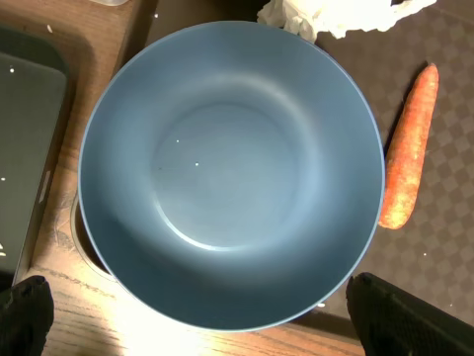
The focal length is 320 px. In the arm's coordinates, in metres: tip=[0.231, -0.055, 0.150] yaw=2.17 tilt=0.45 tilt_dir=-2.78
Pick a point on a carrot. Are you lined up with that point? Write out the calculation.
Carrot: pixel (407, 149)
Spot straight below the gripper: (173, 217)
Error right in the picture ≈ 0.177 m
Error up in the picture ≈ 0.056 m
Picture right, in the arm's axes = (cos(yaw), sin(yaw)) = (cos(2.17), sin(2.17)) = (-0.564, 0.826)
Picture up, in the arm's axes = (-sin(yaw), cos(yaw)) = (-0.826, -0.564)
Move = error right · picture right + error up · picture up = 0.177 · (-0.564, 0.826) + 0.056 · (-0.826, -0.564) = (-0.146, 0.115) m
Target = tip + move = (0.231, -0.055) + (-0.146, 0.115) = (0.085, 0.060) m
Length of the move = √((-0.146)² + 0.115²) = 0.186 m
Lined up (within 0.02 m)? 0.186 ≥ 0.02, so no
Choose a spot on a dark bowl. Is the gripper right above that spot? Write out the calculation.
Dark bowl: pixel (231, 161)
Spot straight below the gripper: (173, 217)
Error right in the picture ≈ 0.045 m
Error up in the picture ≈ 0.044 m
Picture right, in the arm's axes = (cos(yaw), sin(yaw)) = (cos(2.17), sin(2.17)) = (-0.564, 0.826)
Picture up, in the arm's axes = (-sin(yaw), cos(yaw)) = (-0.826, -0.564)
Move = error right · picture right + error up · picture up = 0.045 · (-0.564, 0.826) + 0.044 · (-0.826, -0.564) = (-0.062, 0.012) m
Target = tip + move = (0.231, -0.055) + (-0.062, 0.012) = (0.169, -0.043) m
Length of the move = √((-0.062)² + 0.012²) = 0.063 m
Lined up (within 0.02 m)? 0.063 ≥ 0.02, so no
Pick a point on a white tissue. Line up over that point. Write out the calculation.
White tissue: pixel (306, 18)
Spot straight below the gripper: (173, 217)
Error right in the picture ≈ 0.095 m
Error up in the picture ≈ 0.150 m
Picture right, in the arm's axes = (cos(yaw), sin(yaw)) = (cos(2.17), sin(2.17)) = (-0.564, 0.826)
Picture up, in the arm's axes = (-sin(yaw), cos(yaw)) = (-0.826, -0.564)
Move = error right · picture right + error up · picture up = 0.095 · (-0.564, 0.826) + 0.150 · (-0.826, -0.564) = (-0.177, -0.006) m
Target = tip + move = (0.231, -0.055) + (-0.177, -0.006) = (0.054, -0.061) m
Length of the move = √((-0.177)² + (-0.006)²) = 0.177 m
Already lined up (within 0.02 m)? 0.177 ≥ 0.02, so no
